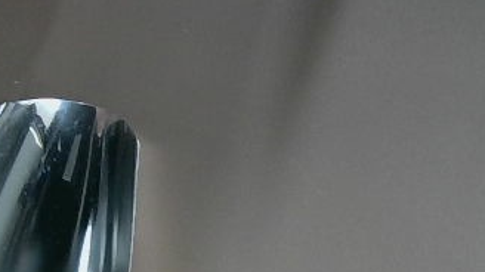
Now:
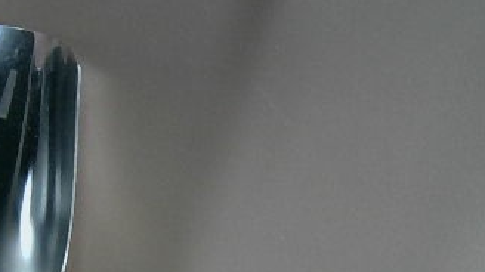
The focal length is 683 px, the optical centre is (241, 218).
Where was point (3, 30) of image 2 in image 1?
[68, 104]
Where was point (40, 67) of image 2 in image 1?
[101, 137]
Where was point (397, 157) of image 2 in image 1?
[417, 226]
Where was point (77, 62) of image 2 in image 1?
[134, 134]
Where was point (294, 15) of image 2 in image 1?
[328, 98]
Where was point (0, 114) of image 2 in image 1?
[65, 178]
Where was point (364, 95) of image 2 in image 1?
[388, 170]
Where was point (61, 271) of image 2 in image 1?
out of view
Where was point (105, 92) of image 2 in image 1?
[155, 161]
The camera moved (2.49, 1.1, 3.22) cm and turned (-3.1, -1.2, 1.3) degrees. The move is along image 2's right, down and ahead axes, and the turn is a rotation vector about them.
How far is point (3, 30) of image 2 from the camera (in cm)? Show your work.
Same point in image 1: (68, 104)
Lens distortion: small
Corrected for the turn = (68, 104) rotated by (3.1, 1.2, -1.3) degrees = (78, 70)
Disparity in x = 78 - 3 = 75 px
Pixels from centre = 78 - 241 = -163 px
Depth = (focal length · move right - pixels from centre · move ahead) / disparity = (683 · 2.49 - (-163) · 3.22) / 75 = (1700.67 - (-524.86)) / 75 = 2225.53 / 75 = 29.7 cm
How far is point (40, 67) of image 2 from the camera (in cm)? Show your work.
Same point in image 1: (101, 137)
Lens distortion: small
Corrected for the turn = (101, 137) rotated by (3.1, 1.2, -1.3) degrees = (113, 103)
Disparity in x = 113 - 40 = 73 px
Pixels from centre = 113 - 241 = -128 px
Depth = (focal length · move right - pixels from centre · move ahead) / disparity = (683 · 2.49 - (-128) · 3.22) / 73 = (1700.67 - (-412.16)) / 73 = 2112.83 / 73 = 28.9 cm
